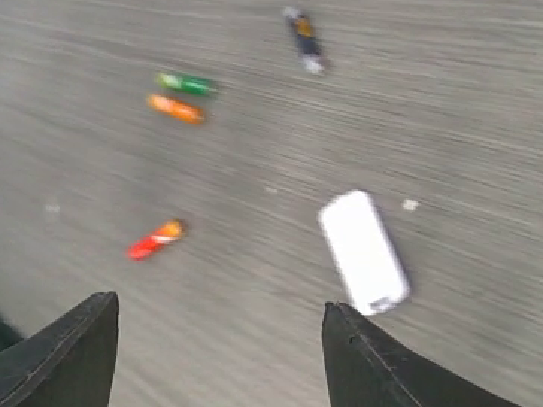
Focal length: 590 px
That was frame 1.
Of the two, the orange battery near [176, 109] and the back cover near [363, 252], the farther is the orange battery.
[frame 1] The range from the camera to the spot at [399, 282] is 10.7 inches.
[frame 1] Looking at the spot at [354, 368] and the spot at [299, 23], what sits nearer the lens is the spot at [354, 368].
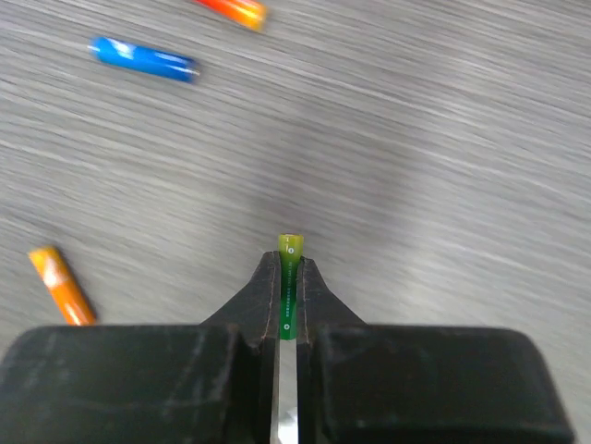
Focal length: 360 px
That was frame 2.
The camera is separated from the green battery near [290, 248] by 5.5 inches.
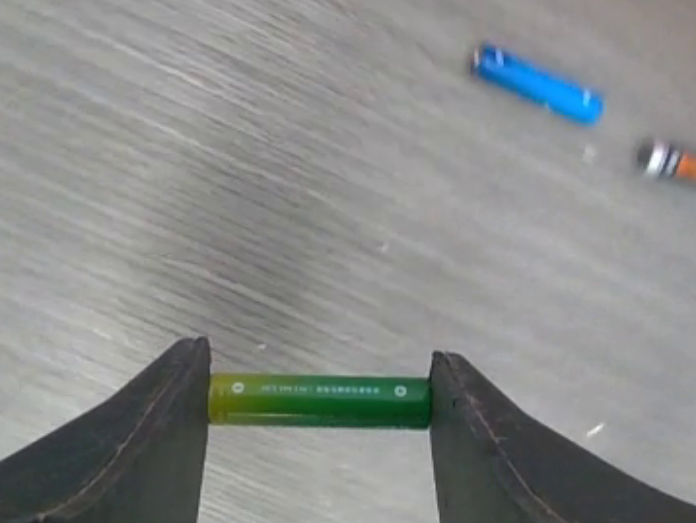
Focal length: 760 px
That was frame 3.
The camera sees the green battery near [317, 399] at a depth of 5.6 inches.
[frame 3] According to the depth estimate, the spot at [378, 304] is 9.4 inches from the camera.
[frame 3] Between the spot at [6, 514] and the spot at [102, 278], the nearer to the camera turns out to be the spot at [6, 514].
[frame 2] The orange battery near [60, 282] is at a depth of 6.4 inches.
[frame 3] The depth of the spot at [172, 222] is 9.0 inches.
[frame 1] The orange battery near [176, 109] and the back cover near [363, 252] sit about 6.0 inches from each other.
